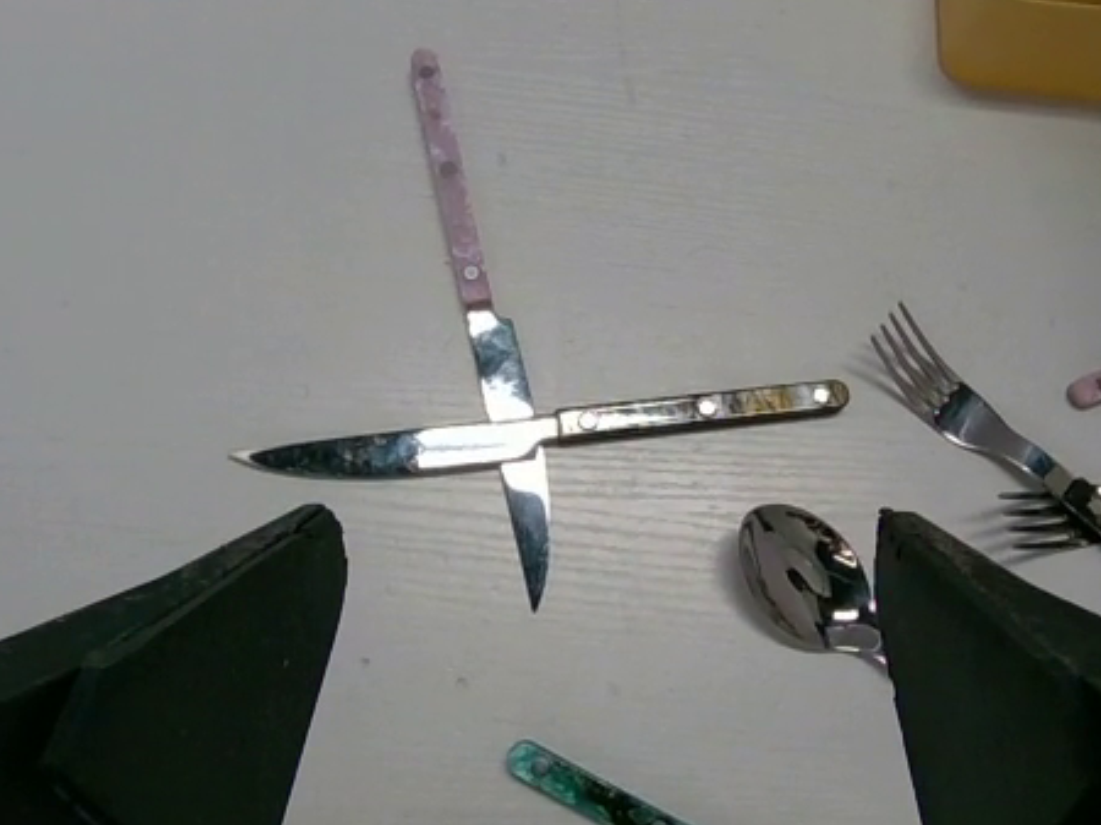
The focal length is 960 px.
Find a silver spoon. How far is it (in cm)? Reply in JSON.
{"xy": [801, 571], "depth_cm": 33.8}
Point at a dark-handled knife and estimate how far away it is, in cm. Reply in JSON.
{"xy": [480, 444], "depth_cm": 36.1}
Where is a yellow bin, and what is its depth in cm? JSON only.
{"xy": [1036, 11], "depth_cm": 38.5}
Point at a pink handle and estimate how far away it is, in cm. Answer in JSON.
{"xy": [444, 150], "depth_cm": 39.1}
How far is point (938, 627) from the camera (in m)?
0.118
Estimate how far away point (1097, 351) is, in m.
0.402
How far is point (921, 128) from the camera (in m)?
0.425
